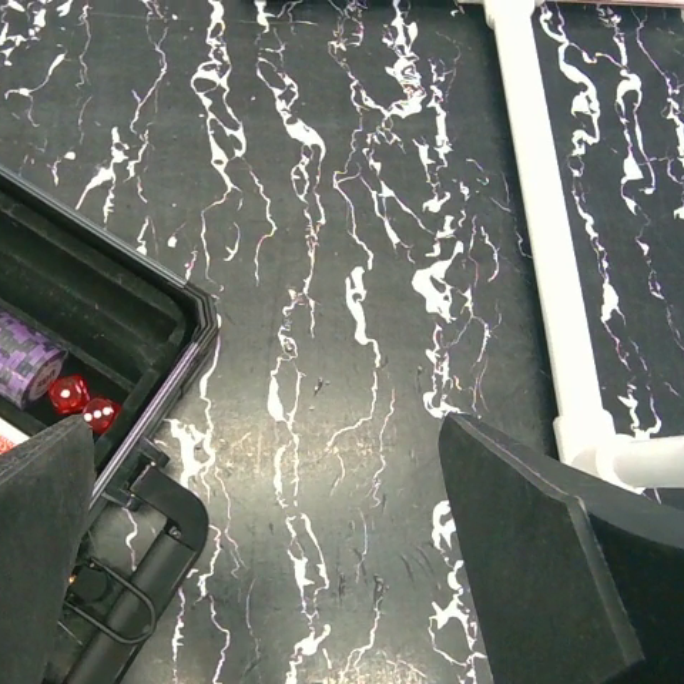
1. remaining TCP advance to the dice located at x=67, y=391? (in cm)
12.2
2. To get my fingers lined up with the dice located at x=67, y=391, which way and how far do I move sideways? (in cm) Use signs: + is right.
-11.2
